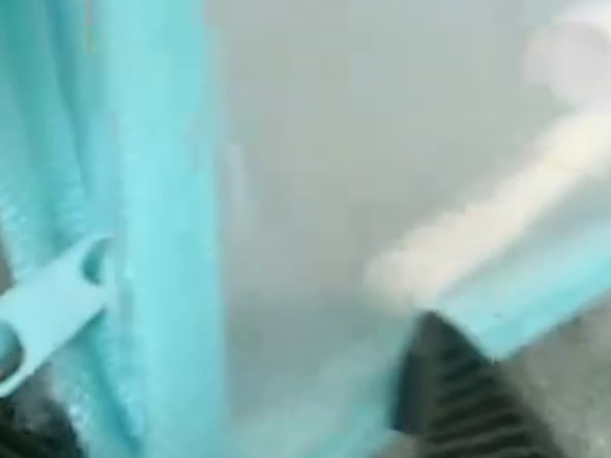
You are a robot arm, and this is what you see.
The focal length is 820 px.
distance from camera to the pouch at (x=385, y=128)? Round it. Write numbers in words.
seventeen centimetres

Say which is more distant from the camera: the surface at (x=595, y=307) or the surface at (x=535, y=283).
the surface at (x=595, y=307)

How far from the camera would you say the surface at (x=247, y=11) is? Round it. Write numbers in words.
fifteen centimetres

